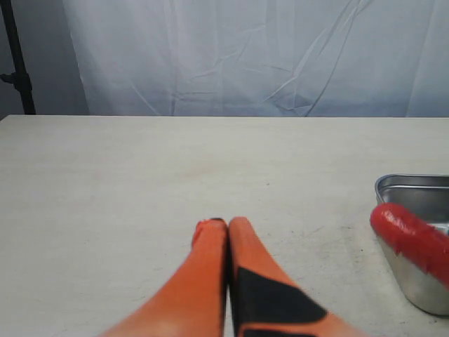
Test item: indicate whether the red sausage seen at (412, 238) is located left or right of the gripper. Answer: right
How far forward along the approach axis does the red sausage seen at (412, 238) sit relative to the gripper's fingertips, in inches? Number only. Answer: 6.1
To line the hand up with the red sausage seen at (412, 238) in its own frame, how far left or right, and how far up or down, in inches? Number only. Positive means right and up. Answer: 6.3, -4.0
